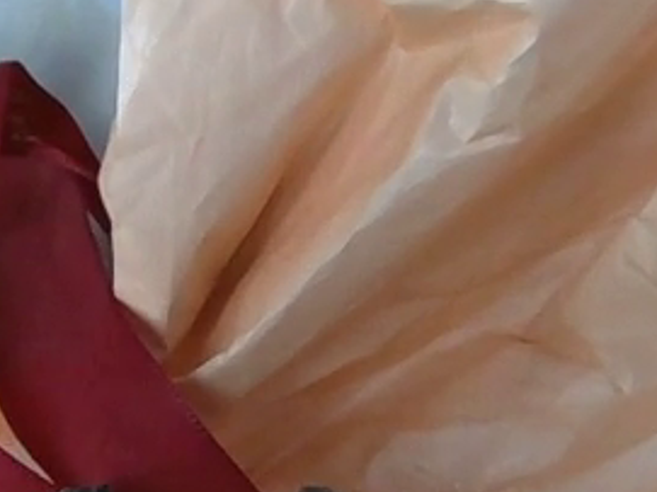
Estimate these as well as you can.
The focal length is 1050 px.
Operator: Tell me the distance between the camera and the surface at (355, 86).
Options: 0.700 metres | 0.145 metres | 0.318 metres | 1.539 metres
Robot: 0.145 metres
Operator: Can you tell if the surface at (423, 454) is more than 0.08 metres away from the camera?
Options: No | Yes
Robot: Yes
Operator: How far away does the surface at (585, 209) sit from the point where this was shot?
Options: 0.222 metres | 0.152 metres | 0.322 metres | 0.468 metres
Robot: 0.152 metres
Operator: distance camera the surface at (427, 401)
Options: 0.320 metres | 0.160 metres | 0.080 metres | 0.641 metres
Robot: 0.160 metres
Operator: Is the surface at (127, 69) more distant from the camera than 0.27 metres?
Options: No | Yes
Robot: No
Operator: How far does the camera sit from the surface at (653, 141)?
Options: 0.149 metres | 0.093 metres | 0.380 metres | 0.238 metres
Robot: 0.149 metres
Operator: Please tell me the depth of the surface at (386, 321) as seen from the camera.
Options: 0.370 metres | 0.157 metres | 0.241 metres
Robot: 0.157 metres
